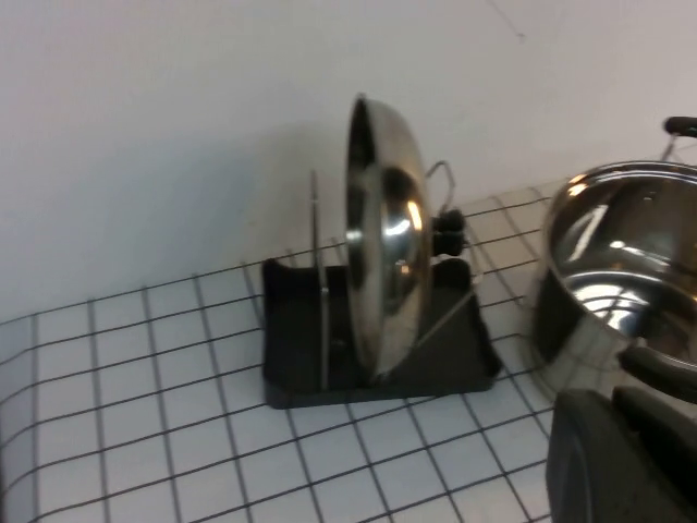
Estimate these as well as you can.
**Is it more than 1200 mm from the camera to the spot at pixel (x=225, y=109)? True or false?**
False

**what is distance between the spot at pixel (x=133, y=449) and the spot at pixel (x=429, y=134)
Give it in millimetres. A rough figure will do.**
393

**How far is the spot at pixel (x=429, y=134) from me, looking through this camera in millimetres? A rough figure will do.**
646

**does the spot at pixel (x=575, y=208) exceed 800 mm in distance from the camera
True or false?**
False

